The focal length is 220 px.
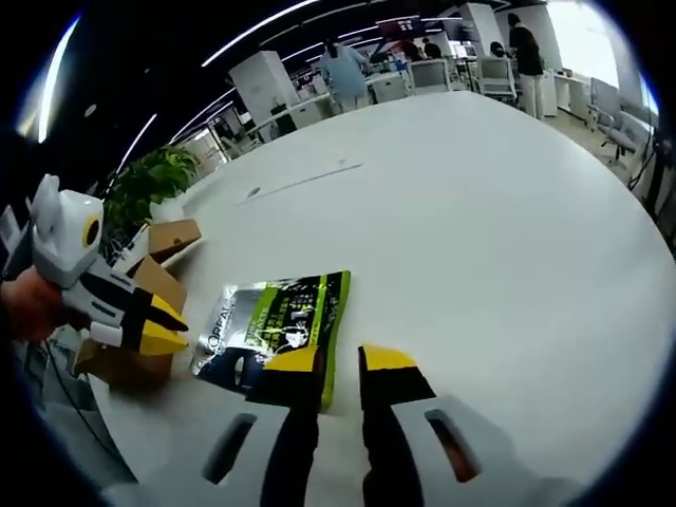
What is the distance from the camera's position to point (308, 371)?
80mm

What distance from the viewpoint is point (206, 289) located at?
0.882 feet

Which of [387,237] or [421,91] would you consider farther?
[421,91]

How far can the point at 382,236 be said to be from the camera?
21.8 cm

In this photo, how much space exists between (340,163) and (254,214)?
0.184m

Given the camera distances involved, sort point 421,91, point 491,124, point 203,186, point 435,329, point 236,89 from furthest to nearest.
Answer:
point 236,89 → point 421,91 → point 203,186 → point 491,124 → point 435,329

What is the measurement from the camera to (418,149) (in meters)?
0.328

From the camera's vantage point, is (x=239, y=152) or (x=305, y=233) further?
(x=239, y=152)

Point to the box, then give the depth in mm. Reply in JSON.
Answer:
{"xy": [164, 281], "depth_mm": 239}

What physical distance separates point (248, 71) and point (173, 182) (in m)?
5.281

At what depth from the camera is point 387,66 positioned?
3731mm

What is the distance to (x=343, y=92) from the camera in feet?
6.767

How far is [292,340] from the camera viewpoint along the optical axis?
165mm

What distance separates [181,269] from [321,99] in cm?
310.8

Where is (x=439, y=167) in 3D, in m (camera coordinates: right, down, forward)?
(0.139, -0.113, 0.270)

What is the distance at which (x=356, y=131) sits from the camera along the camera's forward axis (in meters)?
0.519

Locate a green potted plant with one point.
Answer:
(147, 185)

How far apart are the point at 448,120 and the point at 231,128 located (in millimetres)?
6278

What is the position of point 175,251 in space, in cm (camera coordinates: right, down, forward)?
(-31.8, 0.4, 35.0)
